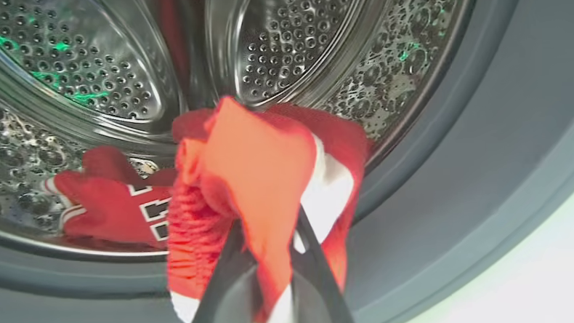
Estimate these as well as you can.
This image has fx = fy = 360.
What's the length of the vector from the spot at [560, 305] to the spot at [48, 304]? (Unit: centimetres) 22.7 cm
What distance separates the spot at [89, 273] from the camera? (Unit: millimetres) 175 mm
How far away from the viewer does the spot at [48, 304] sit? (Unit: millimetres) 155 mm
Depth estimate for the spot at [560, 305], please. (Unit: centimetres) 16.0 cm
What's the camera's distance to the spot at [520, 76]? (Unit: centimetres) 10.7 cm
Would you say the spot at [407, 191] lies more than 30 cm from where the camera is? no
